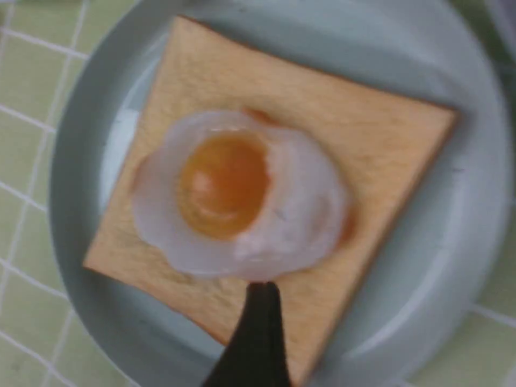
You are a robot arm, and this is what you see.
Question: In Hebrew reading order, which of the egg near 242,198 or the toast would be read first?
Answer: the toast

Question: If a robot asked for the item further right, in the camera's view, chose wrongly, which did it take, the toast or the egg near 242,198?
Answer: the egg

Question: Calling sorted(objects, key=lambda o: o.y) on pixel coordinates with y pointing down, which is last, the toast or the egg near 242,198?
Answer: the egg

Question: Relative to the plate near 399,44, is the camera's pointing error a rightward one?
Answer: no

